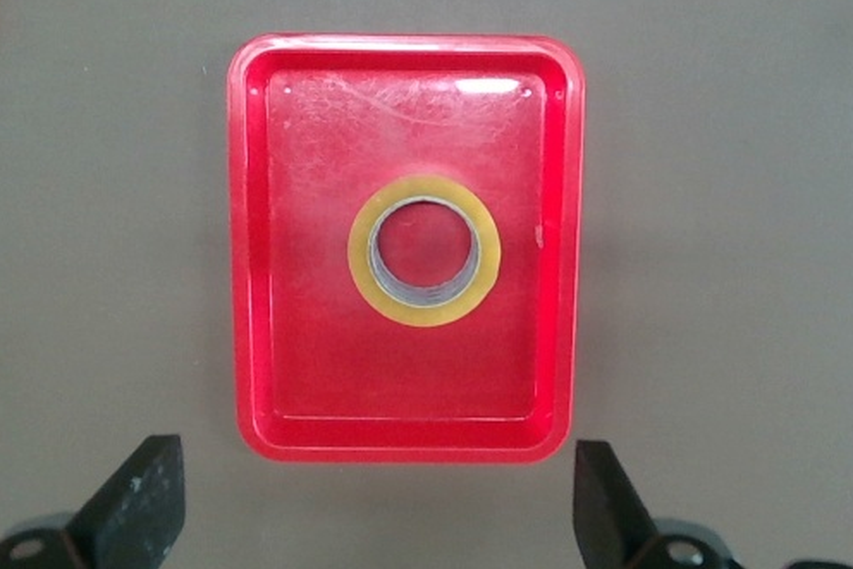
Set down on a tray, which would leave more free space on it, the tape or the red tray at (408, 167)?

The tape

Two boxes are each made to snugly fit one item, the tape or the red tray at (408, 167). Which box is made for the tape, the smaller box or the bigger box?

The smaller box

